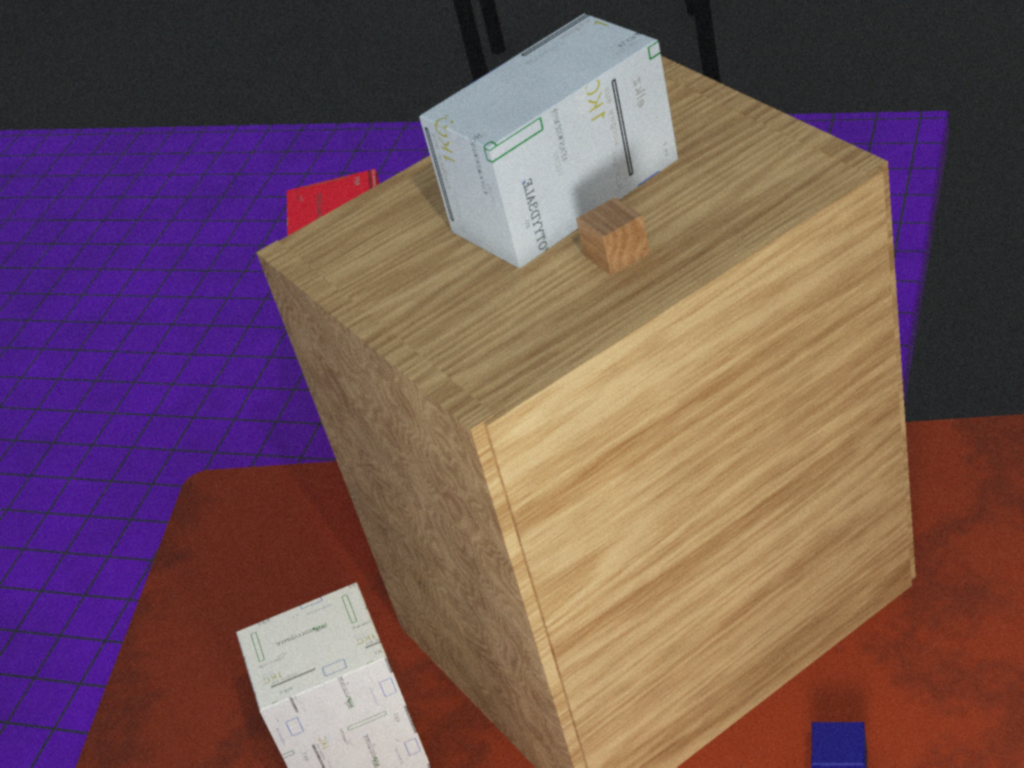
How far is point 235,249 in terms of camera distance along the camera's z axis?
5.021 ft

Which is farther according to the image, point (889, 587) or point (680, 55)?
point (680, 55)

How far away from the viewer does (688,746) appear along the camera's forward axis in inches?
38.70

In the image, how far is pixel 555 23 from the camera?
3121 mm

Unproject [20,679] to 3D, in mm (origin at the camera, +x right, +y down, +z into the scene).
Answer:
(-356, 214, 1162)

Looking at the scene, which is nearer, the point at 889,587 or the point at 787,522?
the point at 787,522

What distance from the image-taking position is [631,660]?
0.908 meters

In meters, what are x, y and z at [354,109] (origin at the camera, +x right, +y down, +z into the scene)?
(-0.298, -0.519, 3.031)

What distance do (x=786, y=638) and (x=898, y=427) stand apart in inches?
5.86

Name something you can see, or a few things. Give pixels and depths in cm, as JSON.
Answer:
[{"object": "block", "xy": [838, 745], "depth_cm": 93.7}, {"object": "box", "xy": [551, 137], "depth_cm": 82.0}]

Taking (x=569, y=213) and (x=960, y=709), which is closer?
(x=569, y=213)

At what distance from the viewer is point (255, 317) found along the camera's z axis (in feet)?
4.723

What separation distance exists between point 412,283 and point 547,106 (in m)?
0.120

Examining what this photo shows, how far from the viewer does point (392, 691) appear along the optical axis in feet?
3.095

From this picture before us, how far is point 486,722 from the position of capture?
3.418ft

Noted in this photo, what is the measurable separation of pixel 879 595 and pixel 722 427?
0.794ft

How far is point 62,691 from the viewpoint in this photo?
1144 mm

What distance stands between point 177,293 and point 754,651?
2.409 ft
